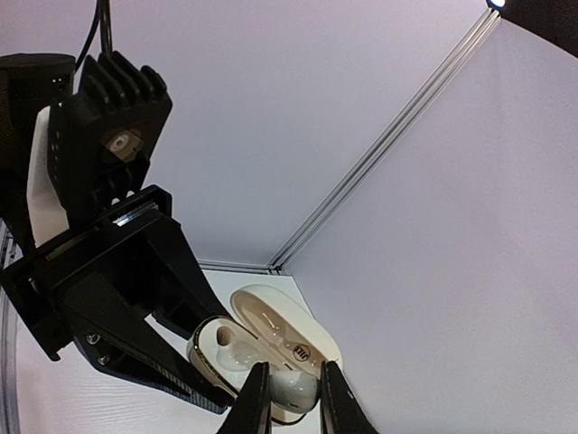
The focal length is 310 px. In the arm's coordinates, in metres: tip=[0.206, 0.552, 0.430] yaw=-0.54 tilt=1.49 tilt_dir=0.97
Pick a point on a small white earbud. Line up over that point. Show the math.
Small white earbud: at (293, 388)
Where the gripper would land: (293, 375)
Gap right in the picture ≈ 0.001 m
Gap up in the picture ≈ -0.004 m
Picture right, in the arm's axes = (cos(yaw), sin(yaw)) = (cos(-0.54), sin(-0.54)) = (0.858, -0.514)
Picture up, in the arm's axes = (-sin(yaw), cos(yaw)) = (0.514, 0.858)
Move = gap right * picture right + gap up * picture up = 0.001 * (0.858, -0.514) + (-0.004) * (0.514, 0.858) = (-0.001, -0.004) m
New position = tip + move = (0.206, 0.552) + (-0.001, -0.004) = (0.205, 0.548) m
Distance to move = sqrt((-0.001)^2 + (-0.004)^2) = 0.004 m
Lined up before the move (within 0.02 m)? 0.004 < 0.02, so yes
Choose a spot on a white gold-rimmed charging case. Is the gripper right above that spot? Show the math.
White gold-rimmed charging case: at (280, 334)
Where the gripper would land: (293, 375)
Gap right in the picture ≈ -0.004 m
Gap up in the picture ≈ 0.018 m
Picture right, in the arm's axes = (cos(yaw), sin(yaw)) = (cos(-0.54), sin(-0.54)) = (0.858, -0.514)
Picture up, in the arm's axes = (-sin(yaw), cos(yaw)) = (0.514, 0.858)
Move = gap right * picture right + gap up * picture up = -0.004 * (0.858, -0.514) + 0.018 * (0.514, 0.858) = (0.006, 0.017) m
New position = tip + move = (0.206, 0.552) + (0.006, 0.017) = (0.212, 0.569) m
Distance to move = sqrt(0.006^2 + 0.017^2) = 0.018 m
Lined up (within 0.02 m)? 0.018 < 0.02, so yes
